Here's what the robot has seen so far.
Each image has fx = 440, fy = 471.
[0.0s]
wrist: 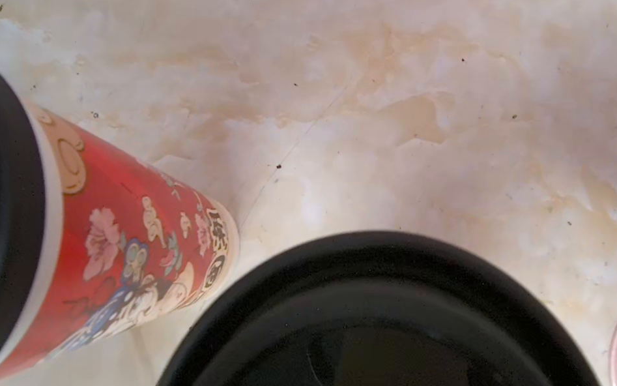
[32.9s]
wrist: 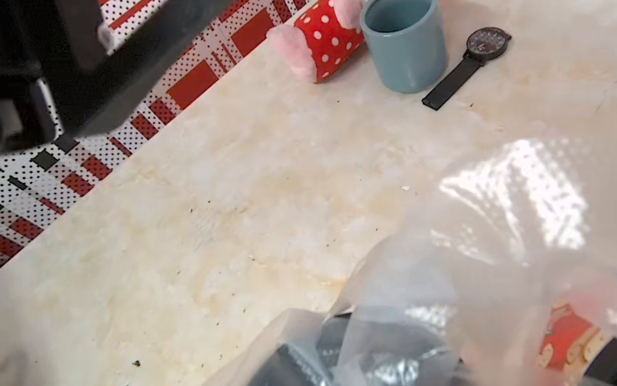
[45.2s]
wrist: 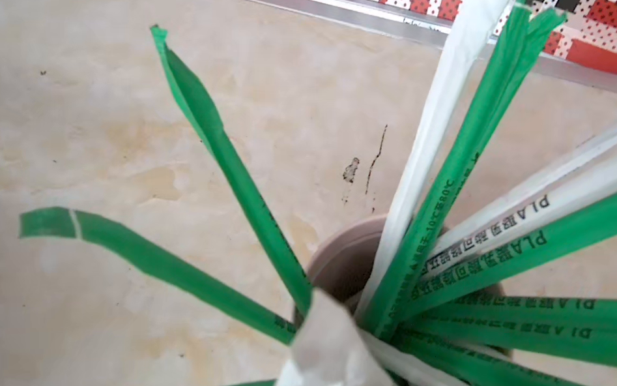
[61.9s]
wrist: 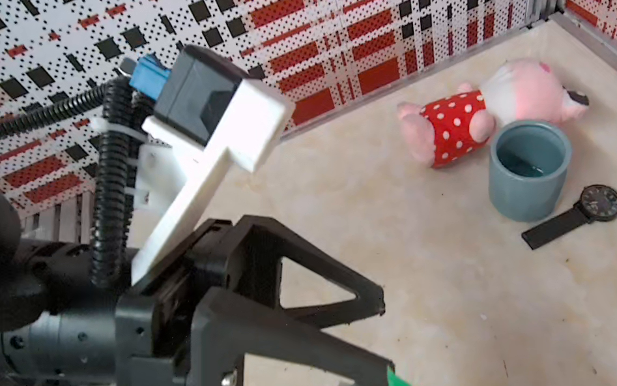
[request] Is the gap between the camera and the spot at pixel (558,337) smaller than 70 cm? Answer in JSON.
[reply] {"value": true}
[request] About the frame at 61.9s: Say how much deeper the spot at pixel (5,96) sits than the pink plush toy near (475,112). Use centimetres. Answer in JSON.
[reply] {"value_cm": 8.5}
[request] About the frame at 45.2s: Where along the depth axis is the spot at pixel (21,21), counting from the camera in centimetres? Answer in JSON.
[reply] {"value_cm": 42.0}
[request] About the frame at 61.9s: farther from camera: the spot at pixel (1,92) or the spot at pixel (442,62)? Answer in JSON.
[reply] {"value": "spot at pixel (442,62)"}
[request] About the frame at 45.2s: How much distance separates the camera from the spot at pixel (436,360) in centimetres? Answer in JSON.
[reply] {"value_cm": 18.0}
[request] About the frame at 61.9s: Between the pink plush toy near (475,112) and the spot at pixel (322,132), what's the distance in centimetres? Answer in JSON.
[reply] {"value_cm": 21.9}
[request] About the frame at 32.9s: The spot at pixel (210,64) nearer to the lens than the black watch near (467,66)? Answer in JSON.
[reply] {"value": false}
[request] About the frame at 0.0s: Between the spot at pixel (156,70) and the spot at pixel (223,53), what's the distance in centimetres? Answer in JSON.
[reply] {"value_cm": 4.4}
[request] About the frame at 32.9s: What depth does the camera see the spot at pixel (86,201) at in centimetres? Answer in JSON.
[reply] {"value_cm": 57.1}
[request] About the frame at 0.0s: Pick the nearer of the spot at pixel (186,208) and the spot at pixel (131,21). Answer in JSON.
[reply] {"value": "spot at pixel (186,208)"}
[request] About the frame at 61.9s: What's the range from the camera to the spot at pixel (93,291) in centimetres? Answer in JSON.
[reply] {"value_cm": 19.6}
